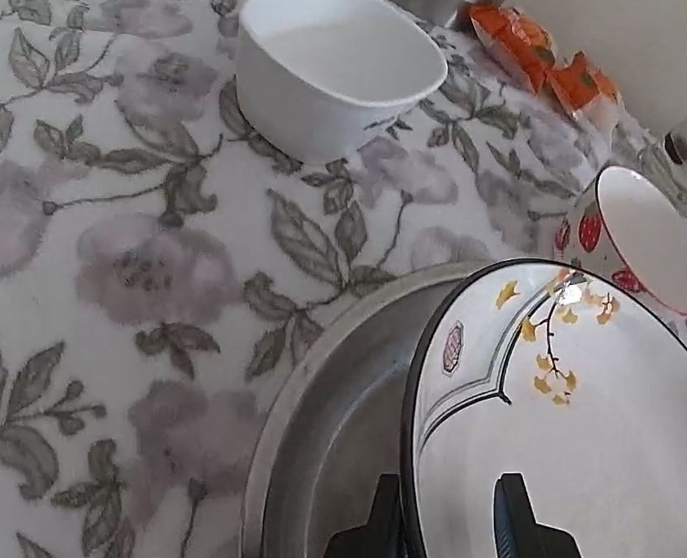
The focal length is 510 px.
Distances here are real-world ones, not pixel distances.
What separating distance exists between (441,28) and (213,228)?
305 mm

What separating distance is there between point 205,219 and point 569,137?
1.046 feet

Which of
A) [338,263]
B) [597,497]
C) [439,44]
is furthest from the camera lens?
[439,44]

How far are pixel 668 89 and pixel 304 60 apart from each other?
1.461 feet

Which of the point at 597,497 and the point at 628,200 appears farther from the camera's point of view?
the point at 628,200

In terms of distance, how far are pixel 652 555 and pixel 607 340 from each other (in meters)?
0.089

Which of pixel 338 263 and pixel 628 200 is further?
pixel 628 200

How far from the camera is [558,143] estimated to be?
1.261ft

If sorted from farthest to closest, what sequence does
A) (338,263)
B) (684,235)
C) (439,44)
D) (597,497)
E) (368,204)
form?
(439,44)
(684,235)
(368,204)
(338,263)
(597,497)

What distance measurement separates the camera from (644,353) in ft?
0.591

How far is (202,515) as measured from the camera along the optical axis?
17.8 cm

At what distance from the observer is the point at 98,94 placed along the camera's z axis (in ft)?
0.831

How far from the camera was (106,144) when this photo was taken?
241 millimetres

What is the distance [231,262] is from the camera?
0.774 ft

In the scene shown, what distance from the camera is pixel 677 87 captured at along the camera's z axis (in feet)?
1.550

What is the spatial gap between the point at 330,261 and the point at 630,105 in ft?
1.585

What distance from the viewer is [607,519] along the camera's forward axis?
14.1cm

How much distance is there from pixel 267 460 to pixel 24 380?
119 millimetres

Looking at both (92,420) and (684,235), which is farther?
(684,235)

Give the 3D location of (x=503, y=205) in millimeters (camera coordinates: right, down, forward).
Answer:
(105, -51, 324)

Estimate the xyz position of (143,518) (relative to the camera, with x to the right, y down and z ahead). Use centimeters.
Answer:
(-8.2, 8.7, 16.9)

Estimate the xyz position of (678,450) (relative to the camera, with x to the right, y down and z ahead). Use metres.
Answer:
(0.137, 0.068, 0.165)

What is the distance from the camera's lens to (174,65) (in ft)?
0.922
